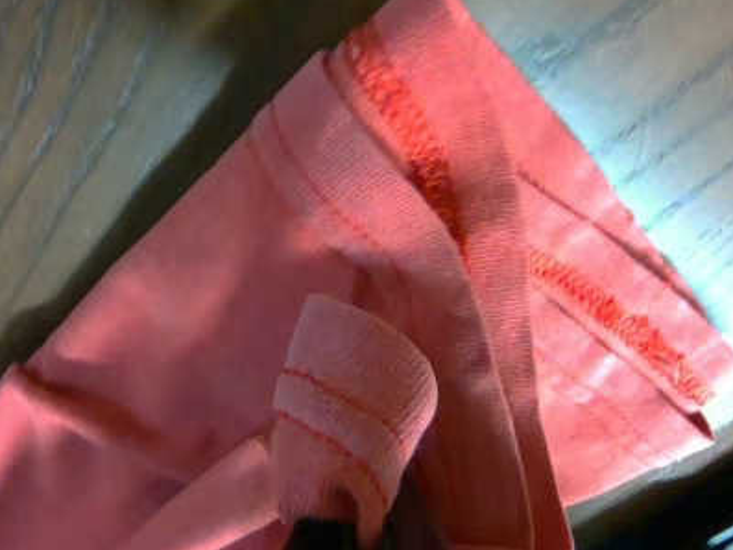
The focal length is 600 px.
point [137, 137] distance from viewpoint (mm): 120
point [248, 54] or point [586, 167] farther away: point [586, 167]
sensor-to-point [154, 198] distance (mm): 128
